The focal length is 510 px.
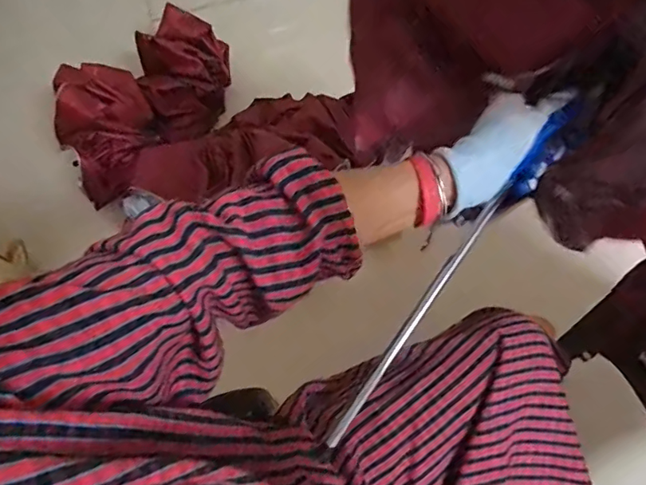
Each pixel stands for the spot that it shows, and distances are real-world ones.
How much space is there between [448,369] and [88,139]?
90.0 cm

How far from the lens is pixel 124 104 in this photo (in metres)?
1.11

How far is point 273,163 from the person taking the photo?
353mm

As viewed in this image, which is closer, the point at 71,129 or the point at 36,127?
the point at 71,129

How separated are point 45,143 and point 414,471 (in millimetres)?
1125

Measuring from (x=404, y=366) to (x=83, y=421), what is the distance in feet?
1.20

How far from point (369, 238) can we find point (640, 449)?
74.0cm

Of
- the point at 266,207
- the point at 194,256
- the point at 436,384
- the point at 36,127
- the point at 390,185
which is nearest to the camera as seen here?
the point at 194,256

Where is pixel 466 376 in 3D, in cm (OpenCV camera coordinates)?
(14.5, 13.4, 51.0)

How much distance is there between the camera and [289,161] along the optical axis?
35.6 cm

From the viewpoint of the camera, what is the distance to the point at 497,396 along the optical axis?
0.50 m

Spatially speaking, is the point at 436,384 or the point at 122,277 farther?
the point at 436,384

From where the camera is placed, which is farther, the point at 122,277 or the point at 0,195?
the point at 0,195

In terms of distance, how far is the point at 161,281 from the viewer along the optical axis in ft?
0.97

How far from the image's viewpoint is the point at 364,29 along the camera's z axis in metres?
0.49

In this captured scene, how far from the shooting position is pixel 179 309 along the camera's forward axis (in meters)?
0.31

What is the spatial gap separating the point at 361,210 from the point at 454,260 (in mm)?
86

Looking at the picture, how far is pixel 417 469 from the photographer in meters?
0.50

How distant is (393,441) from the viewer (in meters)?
0.50

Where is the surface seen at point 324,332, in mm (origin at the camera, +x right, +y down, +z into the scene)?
(2, 130, 737)

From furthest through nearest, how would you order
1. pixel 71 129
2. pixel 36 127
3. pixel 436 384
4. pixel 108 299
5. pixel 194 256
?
pixel 36 127, pixel 71 129, pixel 436 384, pixel 194 256, pixel 108 299

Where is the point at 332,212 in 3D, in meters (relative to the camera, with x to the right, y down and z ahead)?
(0.007, -0.021, 0.357)

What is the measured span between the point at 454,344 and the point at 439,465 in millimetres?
119
